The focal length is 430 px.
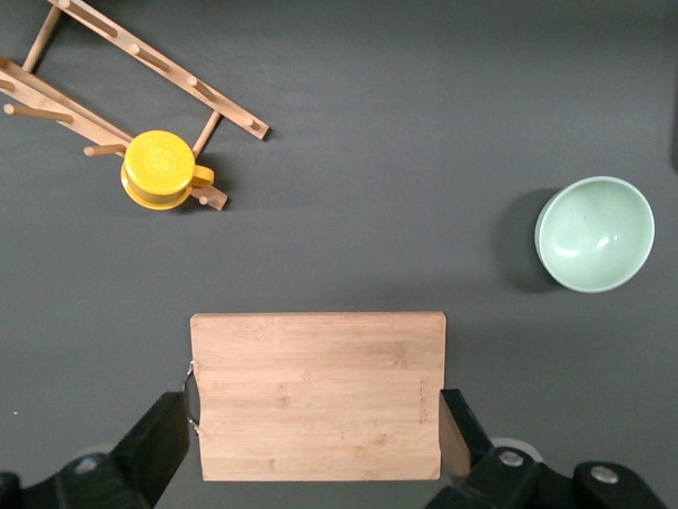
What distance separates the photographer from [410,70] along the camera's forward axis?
51.8 cm

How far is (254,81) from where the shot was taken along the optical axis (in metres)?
0.522

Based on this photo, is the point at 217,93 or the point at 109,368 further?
the point at 109,368

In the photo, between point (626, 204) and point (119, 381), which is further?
point (119, 381)

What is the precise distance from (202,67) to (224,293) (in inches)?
11.05

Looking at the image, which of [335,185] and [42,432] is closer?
[335,185]

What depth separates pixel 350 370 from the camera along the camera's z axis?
56.7 cm

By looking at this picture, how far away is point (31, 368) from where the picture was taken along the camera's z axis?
1.912ft

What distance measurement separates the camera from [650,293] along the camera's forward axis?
56.0 cm

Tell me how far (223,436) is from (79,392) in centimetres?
20.6

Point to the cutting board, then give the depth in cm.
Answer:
(317, 394), 57.4 cm

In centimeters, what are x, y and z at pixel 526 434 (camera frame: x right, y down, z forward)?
(26.0, 25.1, 59.3)

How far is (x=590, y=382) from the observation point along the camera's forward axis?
580 millimetres

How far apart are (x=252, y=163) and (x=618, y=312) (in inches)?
20.28

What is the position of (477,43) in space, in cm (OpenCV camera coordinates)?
(16.5, -25.2, 51.3)

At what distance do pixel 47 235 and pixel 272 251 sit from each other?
291 millimetres

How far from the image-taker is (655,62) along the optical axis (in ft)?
1.687

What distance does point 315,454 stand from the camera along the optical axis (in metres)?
0.588
